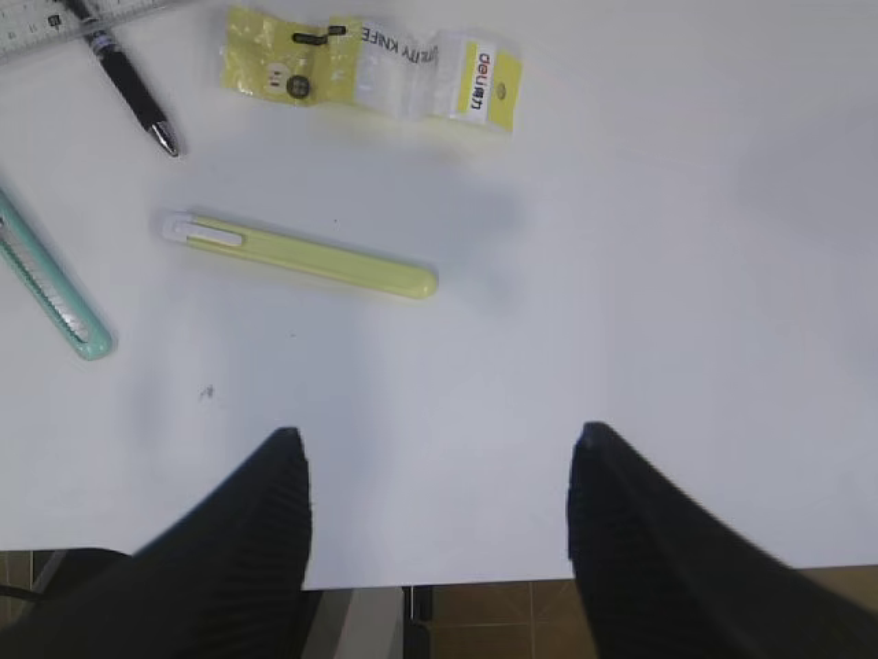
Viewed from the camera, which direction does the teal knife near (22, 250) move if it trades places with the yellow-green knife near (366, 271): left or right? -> right
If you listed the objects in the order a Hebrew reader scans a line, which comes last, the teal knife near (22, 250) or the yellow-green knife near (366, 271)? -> the teal knife
